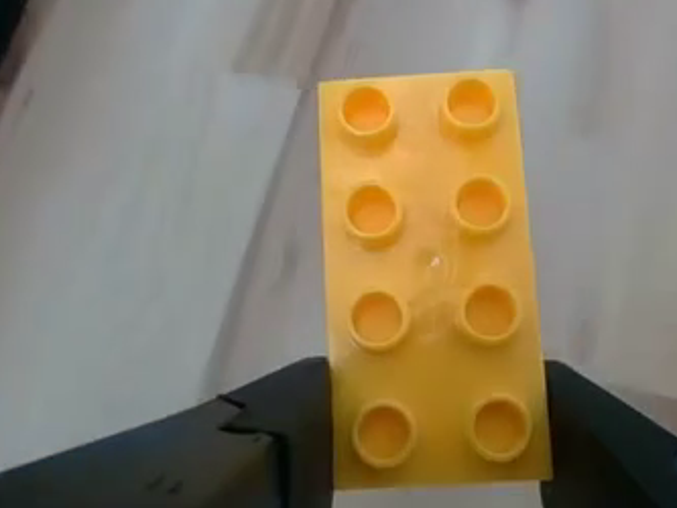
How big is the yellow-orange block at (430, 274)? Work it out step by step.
Physical span ≈ 6.1 cm
Endpoints: (417, 76), (444, 484)
Span in the image = √((444 − 417)² + (484 − 76)²) = 409 px
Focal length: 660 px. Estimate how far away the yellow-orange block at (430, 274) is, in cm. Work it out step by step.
Distance = focal length × physical span ÷ span in the image = 660 × 6.1 ÷ 409 = 9.8 cm
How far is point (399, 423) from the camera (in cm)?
9.2
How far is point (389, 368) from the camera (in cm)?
9.4
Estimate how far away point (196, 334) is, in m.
0.176
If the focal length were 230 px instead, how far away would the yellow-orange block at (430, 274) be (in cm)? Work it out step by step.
Distance = focal length × physical span ÷ span in the image = 230 × 6.1 ÷ 409 = 3.4 cm
